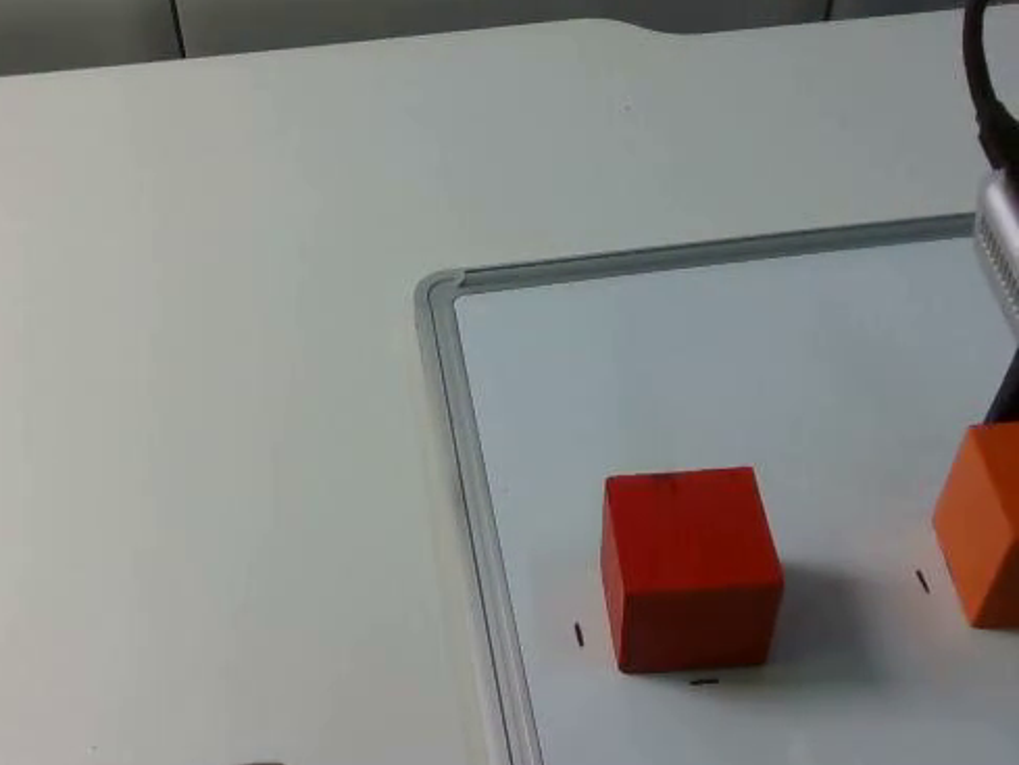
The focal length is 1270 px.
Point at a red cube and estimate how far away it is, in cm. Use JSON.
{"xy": [690, 570], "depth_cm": 41.0}
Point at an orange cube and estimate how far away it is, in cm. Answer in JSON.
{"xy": [982, 526], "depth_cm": 43.2}
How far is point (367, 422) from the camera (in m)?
0.545
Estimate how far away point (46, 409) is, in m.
0.568
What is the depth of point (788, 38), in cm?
72.2
